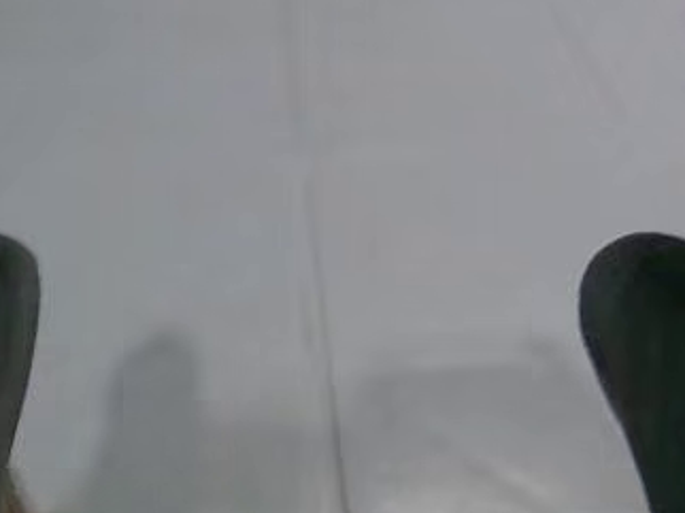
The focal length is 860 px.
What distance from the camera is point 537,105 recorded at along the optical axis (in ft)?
0.855

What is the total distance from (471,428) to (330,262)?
4.7 centimetres

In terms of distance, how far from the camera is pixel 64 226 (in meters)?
0.179

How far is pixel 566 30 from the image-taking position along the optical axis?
30.3cm

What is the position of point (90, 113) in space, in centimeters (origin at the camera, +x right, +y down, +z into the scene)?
(-6.3, -3.6, 21.0)

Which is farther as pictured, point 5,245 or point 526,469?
point 526,469

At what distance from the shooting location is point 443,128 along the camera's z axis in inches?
9.44

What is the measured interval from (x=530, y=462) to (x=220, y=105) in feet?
0.393

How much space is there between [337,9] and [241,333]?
0.149m

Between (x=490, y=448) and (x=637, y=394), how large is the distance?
7.1 centimetres

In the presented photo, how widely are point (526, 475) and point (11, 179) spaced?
0.123m

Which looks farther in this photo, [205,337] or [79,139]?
[79,139]

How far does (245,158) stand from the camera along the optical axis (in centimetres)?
21.1

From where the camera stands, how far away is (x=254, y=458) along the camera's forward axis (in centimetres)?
14.9

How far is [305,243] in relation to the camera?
0.192 m

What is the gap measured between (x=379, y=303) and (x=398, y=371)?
1.8 cm

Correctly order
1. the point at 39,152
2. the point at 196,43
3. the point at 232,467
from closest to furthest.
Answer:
the point at 232,467, the point at 39,152, the point at 196,43

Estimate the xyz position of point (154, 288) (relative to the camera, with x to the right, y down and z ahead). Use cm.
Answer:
(-3.8, 0.7, 17.2)

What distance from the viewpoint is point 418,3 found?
11.72 inches

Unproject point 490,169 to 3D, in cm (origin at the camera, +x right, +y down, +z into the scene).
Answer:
(3.8, -2.3, 22.9)

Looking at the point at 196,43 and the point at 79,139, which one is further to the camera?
the point at 196,43

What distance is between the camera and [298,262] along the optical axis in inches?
7.37

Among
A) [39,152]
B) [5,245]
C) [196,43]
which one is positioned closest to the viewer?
[5,245]
